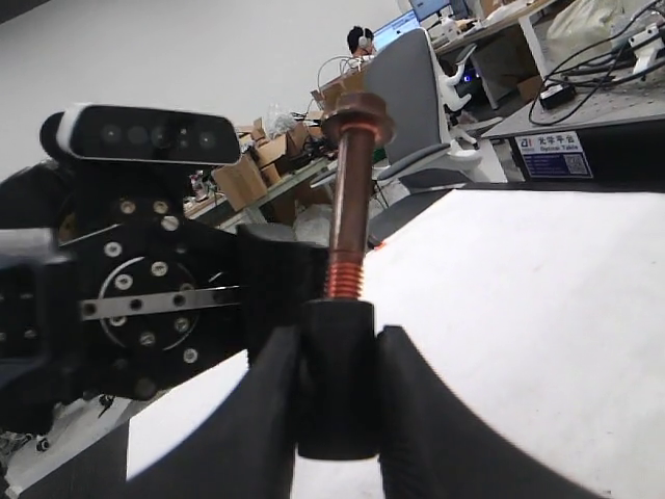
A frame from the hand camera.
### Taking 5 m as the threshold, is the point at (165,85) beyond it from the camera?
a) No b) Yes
a

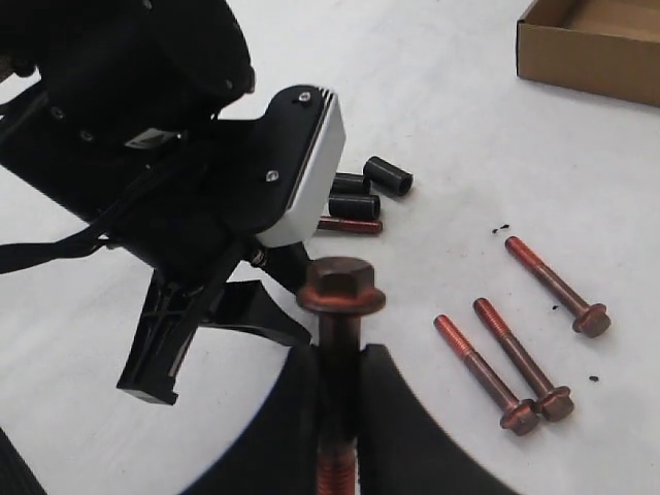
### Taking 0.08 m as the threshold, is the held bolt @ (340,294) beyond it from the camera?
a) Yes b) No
a

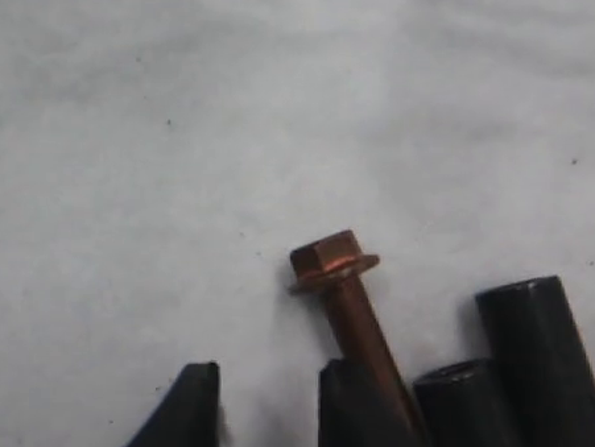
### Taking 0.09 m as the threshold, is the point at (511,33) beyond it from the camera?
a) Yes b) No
a

